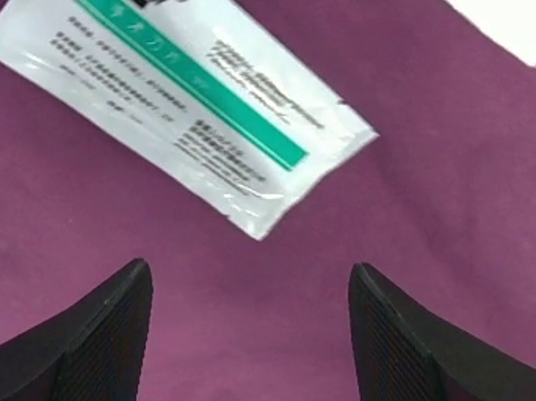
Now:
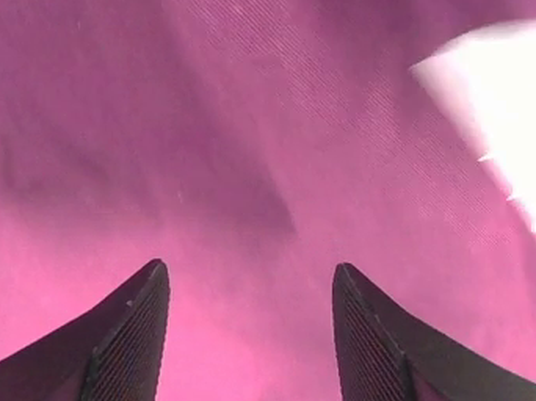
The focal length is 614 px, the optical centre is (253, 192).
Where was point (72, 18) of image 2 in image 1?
out of view
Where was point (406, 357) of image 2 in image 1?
on the gripper
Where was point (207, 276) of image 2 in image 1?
hidden
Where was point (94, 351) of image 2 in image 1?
on the gripper
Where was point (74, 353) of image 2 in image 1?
on the gripper
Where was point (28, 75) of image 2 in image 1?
out of view
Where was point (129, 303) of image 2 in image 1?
on the gripper
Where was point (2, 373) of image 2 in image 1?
on the gripper
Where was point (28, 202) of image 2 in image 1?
out of view
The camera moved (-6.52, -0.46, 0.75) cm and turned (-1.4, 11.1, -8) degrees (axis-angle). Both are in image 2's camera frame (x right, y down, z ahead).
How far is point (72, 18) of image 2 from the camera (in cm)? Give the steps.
In image 1: out of view, so can't triangulate
Depth by eye ≈ 12.7 cm
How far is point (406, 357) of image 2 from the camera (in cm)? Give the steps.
In image 1: it moves with the camera, so can't triangulate
Depth by eye ≈ 8.7 cm
